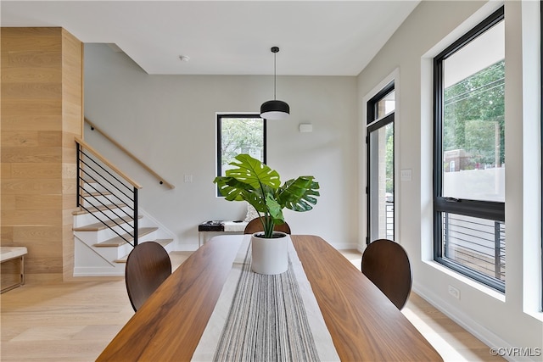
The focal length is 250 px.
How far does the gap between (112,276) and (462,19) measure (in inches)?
164

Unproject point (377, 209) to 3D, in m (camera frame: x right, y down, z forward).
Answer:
(1.58, 0.43, 3.72)

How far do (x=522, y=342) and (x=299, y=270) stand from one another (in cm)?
148

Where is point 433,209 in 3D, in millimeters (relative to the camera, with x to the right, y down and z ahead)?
(1540, 275, 2373)

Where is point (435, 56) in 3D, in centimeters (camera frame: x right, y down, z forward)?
(154, -117, 234)

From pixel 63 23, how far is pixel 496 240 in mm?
4529

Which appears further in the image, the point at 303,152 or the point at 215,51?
the point at 303,152

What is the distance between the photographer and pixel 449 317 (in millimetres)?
2021

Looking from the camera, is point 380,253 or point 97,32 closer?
point 380,253

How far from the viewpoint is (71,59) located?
2.95 m

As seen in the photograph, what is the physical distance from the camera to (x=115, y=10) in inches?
97.6

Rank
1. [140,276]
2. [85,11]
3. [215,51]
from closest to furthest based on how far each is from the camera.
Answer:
[140,276], [85,11], [215,51]

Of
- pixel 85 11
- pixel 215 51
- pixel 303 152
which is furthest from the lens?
pixel 303 152

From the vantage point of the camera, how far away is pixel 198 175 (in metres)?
4.11

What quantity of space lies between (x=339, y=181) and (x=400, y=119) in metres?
1.58

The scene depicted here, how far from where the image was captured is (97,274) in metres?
2.90

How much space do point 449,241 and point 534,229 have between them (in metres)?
0.84

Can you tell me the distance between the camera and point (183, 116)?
4.10 meters

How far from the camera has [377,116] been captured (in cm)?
372

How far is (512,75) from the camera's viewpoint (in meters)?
1.54

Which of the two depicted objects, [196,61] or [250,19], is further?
[196,61]

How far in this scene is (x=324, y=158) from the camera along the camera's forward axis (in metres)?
4.16

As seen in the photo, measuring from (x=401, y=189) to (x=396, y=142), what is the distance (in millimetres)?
533
